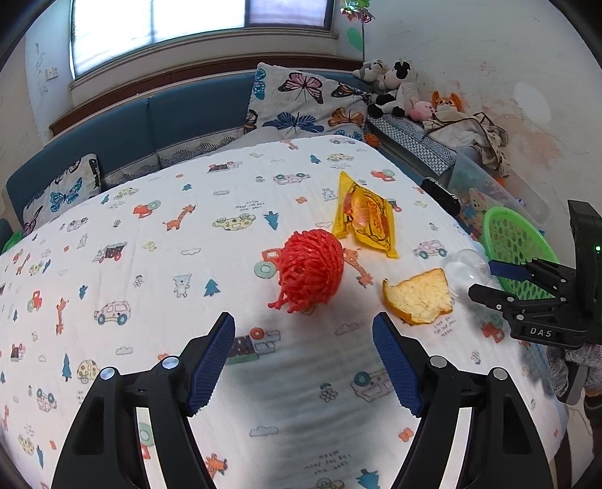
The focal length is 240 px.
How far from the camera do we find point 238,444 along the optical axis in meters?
0.123

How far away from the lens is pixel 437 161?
834 millimetres

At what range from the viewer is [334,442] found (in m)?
0.129

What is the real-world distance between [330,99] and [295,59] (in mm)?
482

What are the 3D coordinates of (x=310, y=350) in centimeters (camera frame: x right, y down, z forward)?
(0.8, 8.7, 18.0)

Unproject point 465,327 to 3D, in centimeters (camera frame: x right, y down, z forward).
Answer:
(17.4, 8.5, 19.4)

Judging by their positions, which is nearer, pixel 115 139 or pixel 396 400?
pixel 396 400

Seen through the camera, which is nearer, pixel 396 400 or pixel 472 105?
pixel 396 400

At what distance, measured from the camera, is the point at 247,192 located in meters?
0.313

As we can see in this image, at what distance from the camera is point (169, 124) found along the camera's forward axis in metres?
0.850

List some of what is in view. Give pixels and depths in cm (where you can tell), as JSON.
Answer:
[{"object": "cloth-covered table", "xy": [148, 263], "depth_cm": 22.5}, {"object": "red foam net", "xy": [310, 274]}, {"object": "yellow snack wrapper", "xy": [365, 218], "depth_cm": 23.6}, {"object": "green mesh basket", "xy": [512, 242]}, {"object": "orange peel", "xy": [417, 298], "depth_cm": 21.2}, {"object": "clear plastic dome", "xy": [466, 269]}]

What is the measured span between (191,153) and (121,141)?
37.0cm

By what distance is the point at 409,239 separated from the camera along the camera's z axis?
10.71 inches

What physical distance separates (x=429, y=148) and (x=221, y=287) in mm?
1030

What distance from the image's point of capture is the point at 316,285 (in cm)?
17.8

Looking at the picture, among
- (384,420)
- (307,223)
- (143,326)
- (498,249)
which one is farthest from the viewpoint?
(498,249)

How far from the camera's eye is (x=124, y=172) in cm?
87.0

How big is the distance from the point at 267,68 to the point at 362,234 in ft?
3.321
